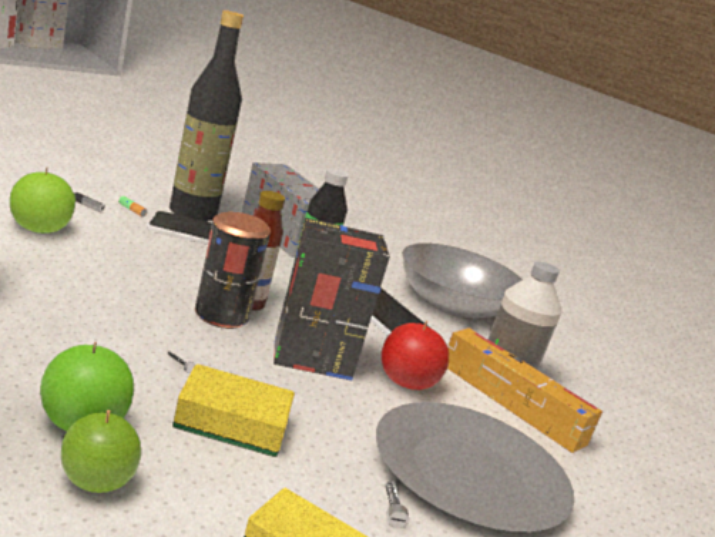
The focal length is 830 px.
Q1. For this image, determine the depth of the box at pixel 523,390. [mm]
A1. About 940 mm

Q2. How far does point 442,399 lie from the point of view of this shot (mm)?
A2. About 938 mm

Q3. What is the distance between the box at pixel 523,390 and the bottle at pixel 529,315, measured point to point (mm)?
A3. About 89 mm

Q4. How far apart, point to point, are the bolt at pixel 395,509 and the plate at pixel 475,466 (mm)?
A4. About 146 mm

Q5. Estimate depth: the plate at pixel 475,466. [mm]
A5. About 825 mm

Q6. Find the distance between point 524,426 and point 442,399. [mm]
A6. About 93 mm

